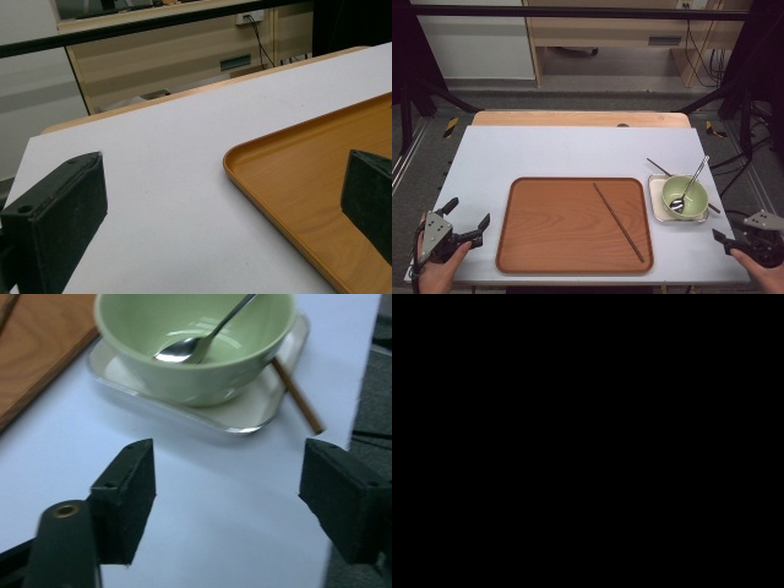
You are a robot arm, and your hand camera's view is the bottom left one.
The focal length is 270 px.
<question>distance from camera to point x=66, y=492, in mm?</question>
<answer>171 mm</answer>
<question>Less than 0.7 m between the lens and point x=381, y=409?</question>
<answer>Nope</answer>
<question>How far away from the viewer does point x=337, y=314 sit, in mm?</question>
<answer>260 mm</answer>
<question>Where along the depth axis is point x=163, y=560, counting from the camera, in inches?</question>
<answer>5.9 in</answer>
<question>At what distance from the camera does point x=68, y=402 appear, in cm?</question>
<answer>20.6 cm</answer>
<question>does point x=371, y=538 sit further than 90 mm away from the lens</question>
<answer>Nope</answer>
